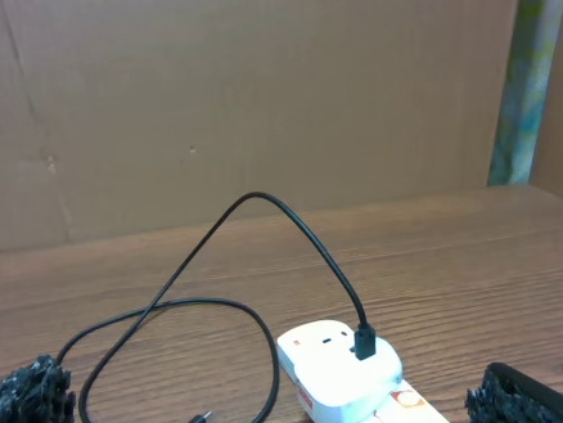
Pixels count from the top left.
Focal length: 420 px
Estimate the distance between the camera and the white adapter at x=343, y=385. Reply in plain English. The white adapter at x=343, y=385 is at a depth of 10.4 inches.
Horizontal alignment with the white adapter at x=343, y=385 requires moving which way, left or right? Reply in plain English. To grasp the white adapter at x=343, y=385, the jaws have to slide right.
